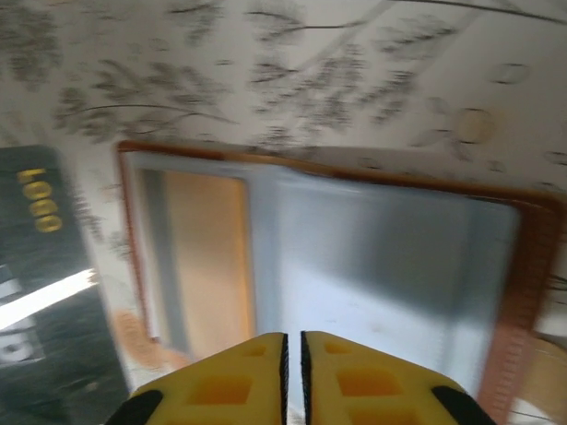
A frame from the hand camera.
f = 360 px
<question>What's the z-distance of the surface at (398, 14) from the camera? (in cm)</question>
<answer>approximately 8.9 cm</answer>
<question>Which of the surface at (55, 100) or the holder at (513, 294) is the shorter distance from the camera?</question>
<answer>the holder at (513, 294)</answer>
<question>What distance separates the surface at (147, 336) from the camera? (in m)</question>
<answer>approximately 0.203 m</answer>
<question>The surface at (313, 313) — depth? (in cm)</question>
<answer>approximately 12.4 cm</answer>
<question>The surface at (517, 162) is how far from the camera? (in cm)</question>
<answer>approximately 8.6 cm</answer>
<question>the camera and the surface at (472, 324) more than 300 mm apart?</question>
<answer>no</answer>
